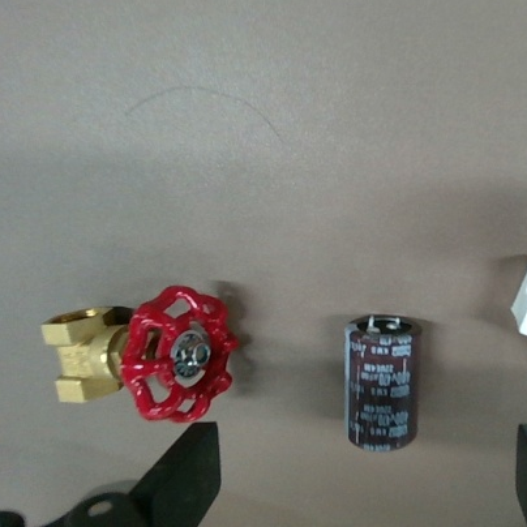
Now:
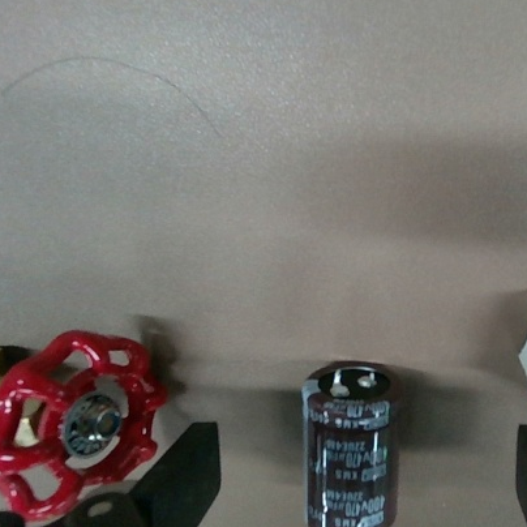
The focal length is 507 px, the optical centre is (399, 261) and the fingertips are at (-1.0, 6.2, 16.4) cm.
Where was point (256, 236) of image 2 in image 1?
[308, 218]
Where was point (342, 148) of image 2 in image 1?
[374, 149]
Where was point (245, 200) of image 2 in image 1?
[301, 190]
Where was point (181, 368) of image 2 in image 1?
[248, 322]
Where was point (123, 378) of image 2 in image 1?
[209, 325]
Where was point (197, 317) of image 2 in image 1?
[262, 282]
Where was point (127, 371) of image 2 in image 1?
[211, 319]
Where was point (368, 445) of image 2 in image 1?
[395, 368]
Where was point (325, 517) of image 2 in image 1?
[362, 427]
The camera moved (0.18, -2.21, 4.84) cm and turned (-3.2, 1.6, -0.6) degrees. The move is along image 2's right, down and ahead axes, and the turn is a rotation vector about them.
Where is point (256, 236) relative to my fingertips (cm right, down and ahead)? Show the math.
Same point in image 1: (308, 218)
Lens distortion: small
Without the rotation = (308, 218) rotated by (3.2, -1.6, 0.6) degrees = (293, 188)
Parallax in y = 188 − 236 = -48 px
Pixels from centre = 188 − 261 = -73 px
Depth = (focal length × move down − pixels from centre × move ahead) / parallax = (507 × (-2.21) − (-73) × 4.84) / (-48) = (-1120.47 − (-353.32)) / (-48) = -767.15 / (-48) = 16.0 cm
Right of the camera = (x − centre x) × depth / focal length = (256 − 399) × 16.0 / 507 = -4.5 cm
Down from the camera = (y − centre y) × depth / focal length = (236 − 261) × 16.0 / 507 = -0.8 cm
From the fingertips = (right, down, depth) − fingertips = (-4.5, -0.8, 16.0) − (-1.0, 6.2, 16.4) = (-3.5, -7.0, -0.4) cm
Would closing now pinch that exact spot? no
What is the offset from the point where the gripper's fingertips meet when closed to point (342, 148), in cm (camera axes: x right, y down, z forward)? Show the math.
Same point in image 1: (374, 149)
Lens distortion: small
Without the rotation = (374, 149) rotated by (3.2, -1.6, 0.6) degrees = (361, 118)
Parallax in y = 118 − 148 = -30 px
Pixels from centre = 118 − 261 = -143 px
Depth = (focal length × move down − pixels from centre × move ahead) / parallax = (507 × (-2.21) − (-143) × 4.84) / (-30) = (-1120.47 − (-692.12)) / (-30) = -428.35 / (-30) = 14.3 cm
Right of the camera = (x − centre x) × depth / focal length = (342 − 399) × 14.3 / 507 = -1.6 cm
Down from the camera = (y − centre y) × depth / focal length = (148 − 261) × 14.3 / 507 = -3.2 cm
From the fingertips = (right, down, depth) − fingertips = (-1.6, -3.2, 14.3) − (-1.0, 6.2, 16.4) = (-0.6, -9.4, -2.1) cm
Would closing now pinch that exact spot? no
